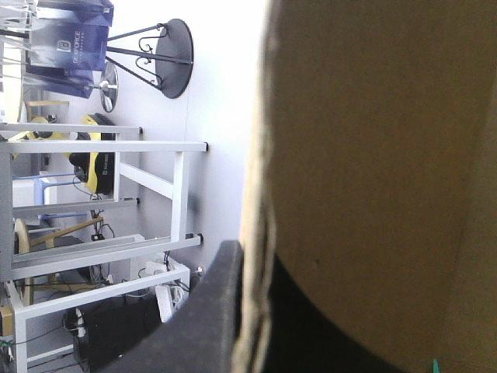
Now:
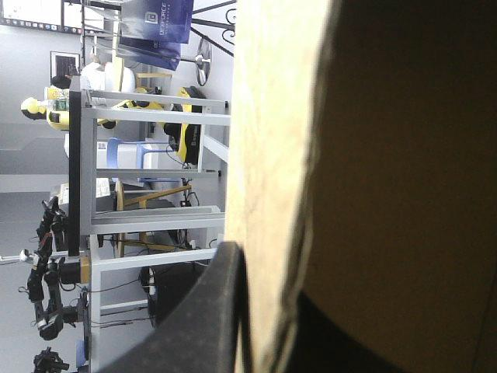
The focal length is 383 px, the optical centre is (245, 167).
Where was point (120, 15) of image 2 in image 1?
[27, 43]
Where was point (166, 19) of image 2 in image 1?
[80, 47]
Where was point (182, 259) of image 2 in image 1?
[114, 294]
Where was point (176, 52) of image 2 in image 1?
[88, 79]
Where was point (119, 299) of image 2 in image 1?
[42, 348]
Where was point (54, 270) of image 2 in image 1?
out of view
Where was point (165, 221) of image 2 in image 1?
[94, 255]
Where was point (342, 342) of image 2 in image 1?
on the gripper
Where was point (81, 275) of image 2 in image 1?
[3, 327]
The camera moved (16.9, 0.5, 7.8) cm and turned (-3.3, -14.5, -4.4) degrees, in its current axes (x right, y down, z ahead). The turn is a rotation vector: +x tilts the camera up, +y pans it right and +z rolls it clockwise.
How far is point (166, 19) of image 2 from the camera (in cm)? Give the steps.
Same point in image 1: (80, 47)
Lens distortion: small
Corrected for the turn = (80, 47) rotated by (3.3, 14.5, 4.4) degrees = (193, 23)
Shift in x = 193 - 166 = 27 px
Pixels from centre = 193 - 245 = -52 px
Depth = (focal length * move right - pixels from centre * move ahead) / shift = (383 * 16.9 - (-52) * 7.8) / 27 = (6472.7 - (-405.6)) / 27 = 6878.3 / 27 = 254.8 cm
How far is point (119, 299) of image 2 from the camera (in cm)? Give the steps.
Same point in image 1: (42, 348)
Lens distortion: small
Corrected for the turn = (42, 348) rotated by (3.3, 14.5, 4.4) degrees = (146, 296)
Shift in x = 146 - 119 = 27 px
Pixels from centre = 146 - 245 = -99 px
Depth = (focal length * move right - pixels from centre * move ahead) / shift = (383 * 16.9 - (-99) * 7.8) / 27 = (6472.7 - (-772.2)) / 27 = 7244.9 / 27 = 268.3 cm
